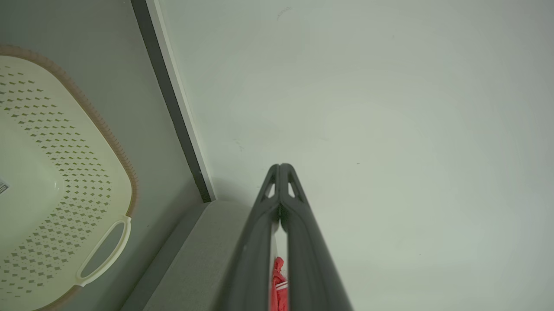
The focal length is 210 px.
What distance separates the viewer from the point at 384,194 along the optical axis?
25.91 inches

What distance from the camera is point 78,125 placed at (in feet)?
0.965

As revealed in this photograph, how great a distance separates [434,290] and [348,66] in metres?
0.852

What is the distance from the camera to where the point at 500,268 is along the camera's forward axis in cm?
63.9

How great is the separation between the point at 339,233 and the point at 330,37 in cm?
61.7

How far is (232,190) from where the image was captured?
2.675 feet

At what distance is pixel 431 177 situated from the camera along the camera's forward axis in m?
0.593

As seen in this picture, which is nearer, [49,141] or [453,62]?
[49,141]

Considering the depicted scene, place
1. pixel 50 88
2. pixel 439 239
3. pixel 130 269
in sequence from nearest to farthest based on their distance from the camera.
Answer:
pixel 50 88 < pixel 130 269 < pixel 439 239

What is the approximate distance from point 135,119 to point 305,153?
18.47 inches

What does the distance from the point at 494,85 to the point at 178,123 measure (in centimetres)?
80.0

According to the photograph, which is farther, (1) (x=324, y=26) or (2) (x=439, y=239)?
(2) (x=439, y=239)

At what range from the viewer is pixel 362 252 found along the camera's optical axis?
755 mm

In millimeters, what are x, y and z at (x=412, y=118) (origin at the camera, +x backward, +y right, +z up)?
(-513, 334, 120)

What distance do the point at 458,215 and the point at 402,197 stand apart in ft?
0.683

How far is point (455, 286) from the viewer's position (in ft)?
2.332

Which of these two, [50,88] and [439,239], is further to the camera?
[439,239]

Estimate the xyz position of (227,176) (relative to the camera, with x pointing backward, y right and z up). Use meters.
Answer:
(-0.769, -0.183, -0.036)

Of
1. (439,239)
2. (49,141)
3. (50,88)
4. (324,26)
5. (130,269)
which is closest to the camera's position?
(50,88)

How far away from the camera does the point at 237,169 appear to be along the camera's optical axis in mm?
741

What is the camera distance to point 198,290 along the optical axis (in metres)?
0.474

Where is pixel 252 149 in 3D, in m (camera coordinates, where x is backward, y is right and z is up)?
(-0.670, -0.080, 0.054)

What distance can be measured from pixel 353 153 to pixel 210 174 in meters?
0.503
